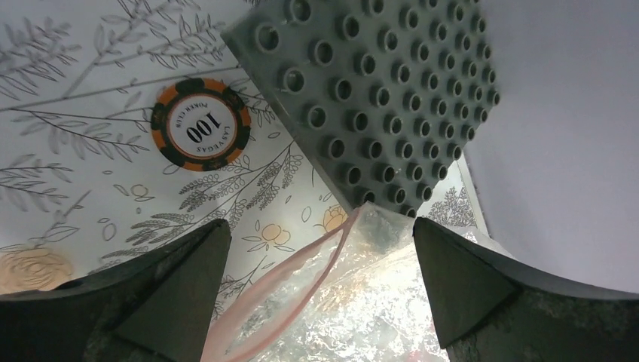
[request] For alignment with the chip at (200,118), would you move the gripper left or right?
[reply] In the photo, the chip at (200,118) is found to the left of the gripper.
[request] The chip at (200,118): how far in front of the fingers, along the direction the hand points?
[reply] To be level with the chip at (200,118), the gripper must still advance 0.026m.
